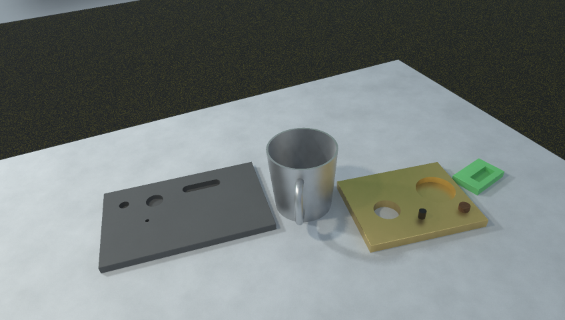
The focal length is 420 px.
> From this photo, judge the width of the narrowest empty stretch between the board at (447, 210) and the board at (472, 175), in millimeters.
Approx. 6 millimeters.
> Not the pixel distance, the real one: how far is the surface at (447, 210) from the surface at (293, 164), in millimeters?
Approx. 208 millimeters.
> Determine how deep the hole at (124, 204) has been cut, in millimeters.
Approx. 8 millimeters.
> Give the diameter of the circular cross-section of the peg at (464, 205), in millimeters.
Approx. 14 millimeters.
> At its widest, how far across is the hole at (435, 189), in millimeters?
Approx. 51 millimeters.
